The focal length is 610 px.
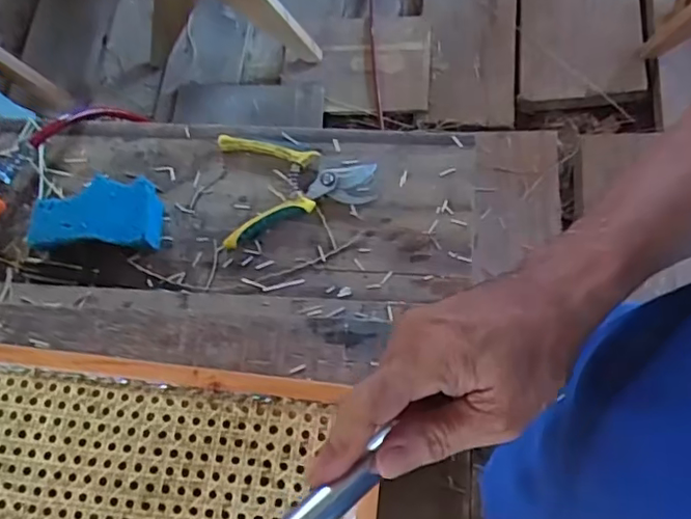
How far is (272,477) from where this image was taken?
50.0 centimetres

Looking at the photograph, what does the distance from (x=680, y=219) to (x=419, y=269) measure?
1.149 ft

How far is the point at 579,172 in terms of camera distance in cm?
152.7

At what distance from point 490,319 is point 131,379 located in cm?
35.3

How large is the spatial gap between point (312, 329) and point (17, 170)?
41.4 cm

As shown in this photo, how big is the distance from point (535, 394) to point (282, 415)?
0.27 m

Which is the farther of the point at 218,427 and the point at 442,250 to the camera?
the point at 442,250

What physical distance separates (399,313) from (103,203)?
13.16 inches

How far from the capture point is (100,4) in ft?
5.04

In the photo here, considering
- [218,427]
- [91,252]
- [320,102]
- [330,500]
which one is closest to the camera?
[330,500]

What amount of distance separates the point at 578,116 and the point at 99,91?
1.25 m

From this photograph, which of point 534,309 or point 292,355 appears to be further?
point 292,355

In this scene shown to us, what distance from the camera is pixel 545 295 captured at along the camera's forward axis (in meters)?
0.31

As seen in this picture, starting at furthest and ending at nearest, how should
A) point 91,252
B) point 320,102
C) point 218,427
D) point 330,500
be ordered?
point 320,102 > point 91,252 > point 218,427 > point 330,500

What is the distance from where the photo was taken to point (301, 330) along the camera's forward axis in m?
0.57

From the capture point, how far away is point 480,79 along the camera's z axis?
1.59 meters

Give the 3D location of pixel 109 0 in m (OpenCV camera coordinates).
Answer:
(-0.595, -0.652, 1.534)

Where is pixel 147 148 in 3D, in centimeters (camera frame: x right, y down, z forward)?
(-23.2, -13.0, 71.4)

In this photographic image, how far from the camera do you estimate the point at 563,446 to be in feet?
1.12

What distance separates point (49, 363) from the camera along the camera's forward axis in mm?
538

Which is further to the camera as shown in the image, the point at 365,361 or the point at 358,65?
the point at 358,65

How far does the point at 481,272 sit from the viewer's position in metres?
1.39

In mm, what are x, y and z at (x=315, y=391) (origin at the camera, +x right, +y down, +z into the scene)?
(-25, 113, 522)
